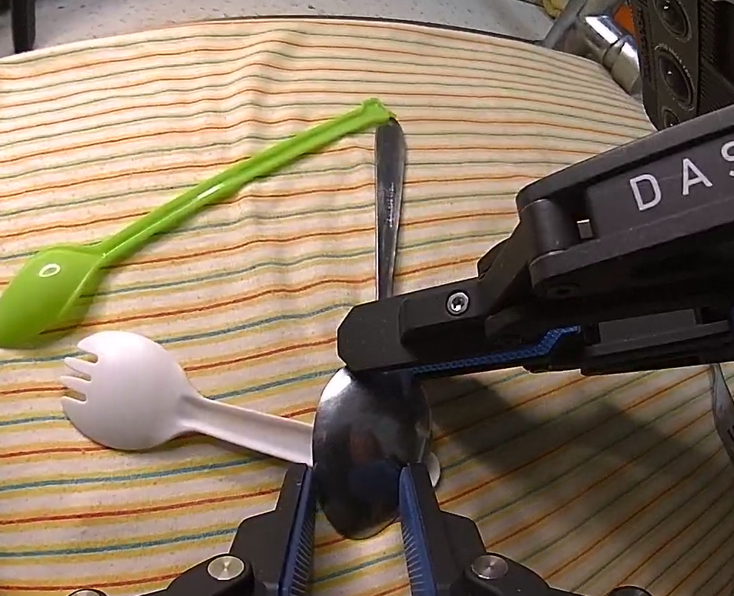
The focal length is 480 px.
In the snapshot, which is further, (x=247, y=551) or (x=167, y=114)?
(x=167, y=114)

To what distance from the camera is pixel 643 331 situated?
0.393 feet

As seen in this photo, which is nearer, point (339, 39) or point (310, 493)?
point (310, 493)

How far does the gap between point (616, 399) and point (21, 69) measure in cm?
29.0

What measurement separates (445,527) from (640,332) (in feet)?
0.263

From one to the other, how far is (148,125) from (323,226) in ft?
0.264

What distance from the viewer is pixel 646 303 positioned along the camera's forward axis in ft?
0.247

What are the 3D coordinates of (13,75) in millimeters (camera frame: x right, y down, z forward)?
(-157, -108, 154)

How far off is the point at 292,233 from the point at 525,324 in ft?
0.292

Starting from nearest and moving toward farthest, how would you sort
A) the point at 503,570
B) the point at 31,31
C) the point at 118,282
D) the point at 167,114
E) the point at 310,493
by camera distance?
the point at 503,570, the point at 310,493, the point at 118,282, the point at 167,114, the point at 31,31

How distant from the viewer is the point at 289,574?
7.2 centimetres

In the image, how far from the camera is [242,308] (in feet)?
0.453

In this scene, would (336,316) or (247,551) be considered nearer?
(247,551)

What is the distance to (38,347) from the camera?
11.4 centimetres

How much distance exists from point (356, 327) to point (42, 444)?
3.66 inches

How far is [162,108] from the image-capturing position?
0.166 metres

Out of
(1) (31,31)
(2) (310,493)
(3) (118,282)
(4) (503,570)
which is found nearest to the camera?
(4) (503,570)

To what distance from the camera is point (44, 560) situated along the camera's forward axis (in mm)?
87

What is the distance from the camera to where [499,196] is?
0.623 ft

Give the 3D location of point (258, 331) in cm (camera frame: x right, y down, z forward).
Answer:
(-3.2, 0.9, 13.6)

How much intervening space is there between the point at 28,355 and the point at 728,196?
0.163 meters

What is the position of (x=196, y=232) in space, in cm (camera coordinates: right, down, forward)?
(-5.5, -2.2, 14.6)

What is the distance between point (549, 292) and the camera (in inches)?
2.94
